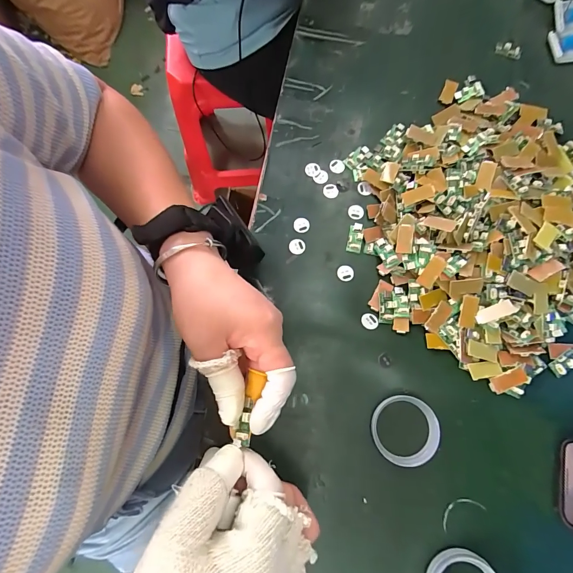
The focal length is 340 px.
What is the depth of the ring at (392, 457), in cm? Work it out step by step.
Edges: (405, 394), (405, 468)
Actual span ≈ 6.6 cm
Span in pixels = 468 − 394 = 74 px
Depth = focal length × actual span ÷ span in pixels = 340 × 6.6 ÷ 74 = 30.3 cm
